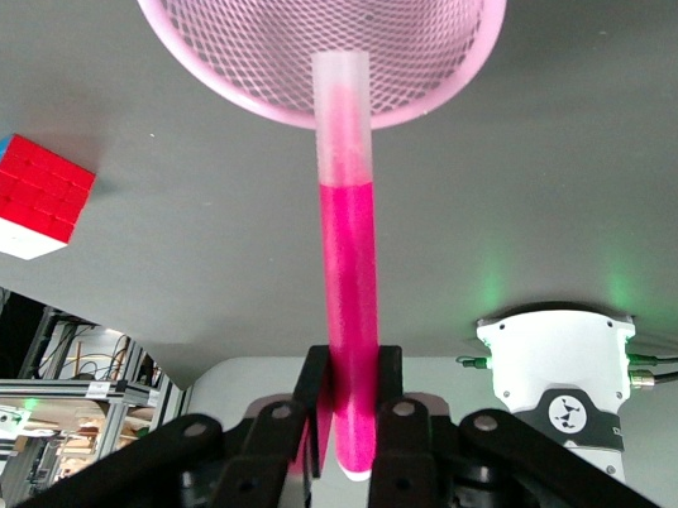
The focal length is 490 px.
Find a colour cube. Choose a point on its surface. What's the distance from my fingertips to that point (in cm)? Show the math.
Where the fingertips would meet: pixel (356, 395), depth ≈ 16.4 cm
Colour cube: pixel (33, 192), depth ≈ 33.1 cm
Ahead = object depth - fingertip depth = 33.1 - 16.4 = 16.7 cm
Right of the fingertips ≈ -23.1 cm
Down from the fingertips ≈ -7.4 cm
Total distance = √(ahead² + right² + down²) = √(16.7² + (-23.1)² + (-7.4)²) = 29.4 cm
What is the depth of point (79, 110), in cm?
30.5
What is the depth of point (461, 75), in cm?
13.4
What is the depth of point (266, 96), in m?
0.149
